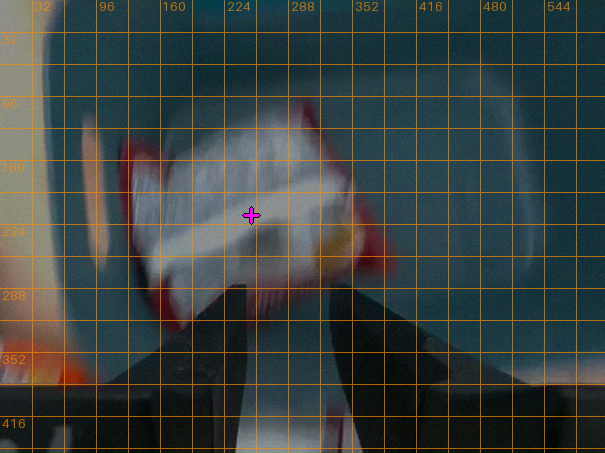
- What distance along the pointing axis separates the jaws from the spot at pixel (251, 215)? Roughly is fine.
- Looks like 11 centimetres.
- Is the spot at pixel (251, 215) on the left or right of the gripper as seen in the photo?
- Hmm, left.
